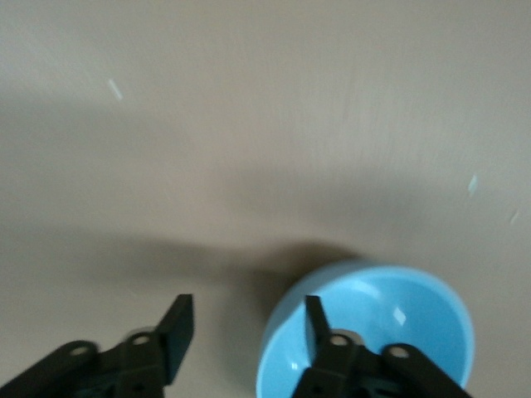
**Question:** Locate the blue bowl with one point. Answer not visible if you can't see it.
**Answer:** [389, 323]

